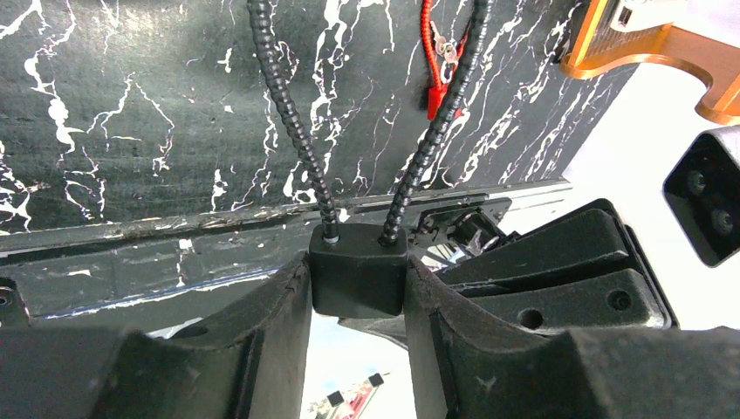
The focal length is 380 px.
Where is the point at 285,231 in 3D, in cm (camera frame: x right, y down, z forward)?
(-7.9, 1.9, 38.8)

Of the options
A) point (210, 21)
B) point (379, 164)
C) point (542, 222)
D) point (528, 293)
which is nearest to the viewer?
point (528, 293)

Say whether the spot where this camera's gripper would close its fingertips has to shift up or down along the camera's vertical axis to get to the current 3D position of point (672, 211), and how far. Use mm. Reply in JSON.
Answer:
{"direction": "up", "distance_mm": 18}

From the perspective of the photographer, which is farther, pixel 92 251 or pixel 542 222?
pixel 542 222

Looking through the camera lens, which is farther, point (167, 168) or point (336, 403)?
point (336, 403)

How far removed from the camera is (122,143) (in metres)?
0.247

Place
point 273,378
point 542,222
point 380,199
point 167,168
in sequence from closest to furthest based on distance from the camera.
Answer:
point 273,378
point 167,168
point 380,199
point 542,222

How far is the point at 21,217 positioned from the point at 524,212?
677 millimetres

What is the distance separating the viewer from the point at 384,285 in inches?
5.10

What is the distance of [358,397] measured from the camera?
2.773 feet

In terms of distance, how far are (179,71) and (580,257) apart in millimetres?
247

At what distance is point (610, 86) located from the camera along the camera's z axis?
1.818 feet

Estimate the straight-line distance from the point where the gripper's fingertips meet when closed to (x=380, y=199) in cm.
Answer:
28.8

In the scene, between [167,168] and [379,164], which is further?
[379,164]

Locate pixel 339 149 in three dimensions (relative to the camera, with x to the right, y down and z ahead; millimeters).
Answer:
(-22, -59, 352)

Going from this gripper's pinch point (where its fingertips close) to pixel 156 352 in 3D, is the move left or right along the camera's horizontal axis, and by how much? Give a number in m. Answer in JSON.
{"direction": "left", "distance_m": 0.019}

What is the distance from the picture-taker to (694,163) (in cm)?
14.6

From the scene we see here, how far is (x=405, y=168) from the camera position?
0.420m

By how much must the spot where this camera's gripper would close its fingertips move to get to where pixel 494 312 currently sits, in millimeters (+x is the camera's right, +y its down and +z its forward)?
(58, 25, 11)

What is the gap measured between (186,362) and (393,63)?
1.031 ft

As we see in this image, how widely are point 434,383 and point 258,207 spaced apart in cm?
29.4

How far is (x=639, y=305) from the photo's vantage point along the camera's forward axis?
0.139m

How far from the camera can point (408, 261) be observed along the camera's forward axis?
0.128m

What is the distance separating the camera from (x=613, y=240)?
152mm

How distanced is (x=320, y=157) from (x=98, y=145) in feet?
0.555

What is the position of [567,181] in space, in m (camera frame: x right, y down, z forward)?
(0.385, -0.060, 0.705)

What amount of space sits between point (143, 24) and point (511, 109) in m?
0.392
